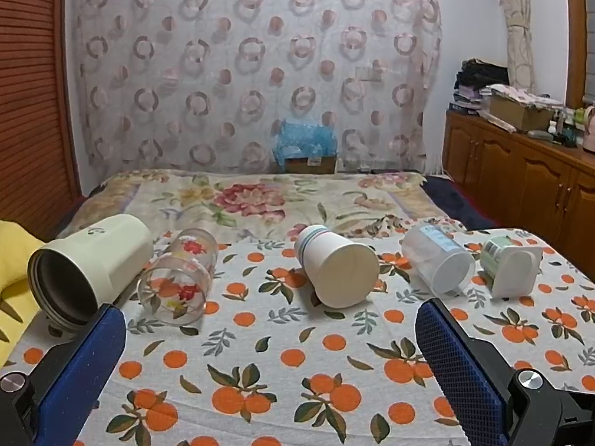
1. With respect to the yellow plush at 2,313, does the wooden sideboard at 552,194 appear down or up in the frame?
a) down
b) up
b
2. Can you confirm whether the white paper cup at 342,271 is narrower than 0.031 m?
a) No
b) Yes
a
3. In the image, to move the wooden sideboard at 552,194 to the white paper cup, is the direction down or up?
a) down
b) up
a
4. Which horizontal direction in the frame leads the white paper cup to the yellow plush?
a) left
b) right
a
5. In the camera view, which way is the wooden sideboard at 552,194 from the white paper cup: left or right?
a) right
b) left
a
6. If the yellow plush were pushed to the wooden sideboard at 552,194, would it move closer to the viewer or farther from the viewer?
a) closer
b) farther
b
7. From where the camera sits, is the wooden sideboard at 552,194 farther or closer than the white paper cup?
a) closer
b) farther
b
